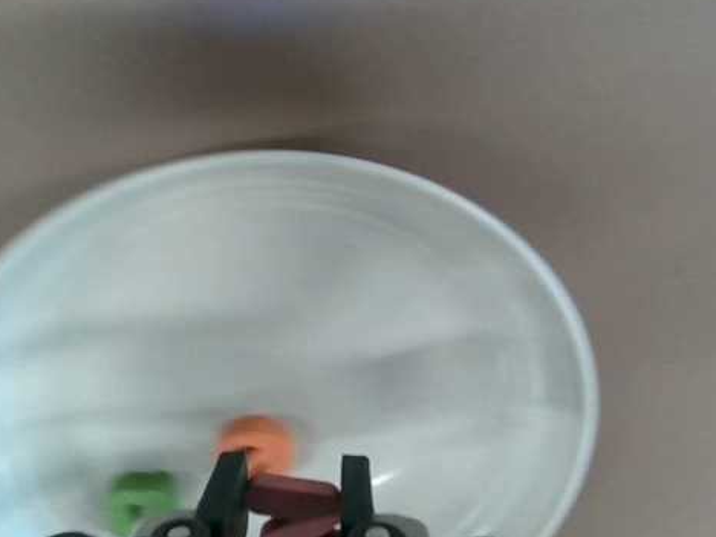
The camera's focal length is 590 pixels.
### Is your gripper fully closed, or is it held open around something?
My gripper is partly open, with its fingers on either side of a dark red object.

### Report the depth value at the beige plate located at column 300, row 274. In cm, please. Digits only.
18

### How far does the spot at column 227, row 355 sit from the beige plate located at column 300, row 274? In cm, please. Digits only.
4

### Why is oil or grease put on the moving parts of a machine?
It reduces friction and wear between the parts as they move against each other.

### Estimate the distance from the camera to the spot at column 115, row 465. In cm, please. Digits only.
20

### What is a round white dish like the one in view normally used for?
It is normally used for holding or serving food.

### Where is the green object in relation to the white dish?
The green object is in the white dish.

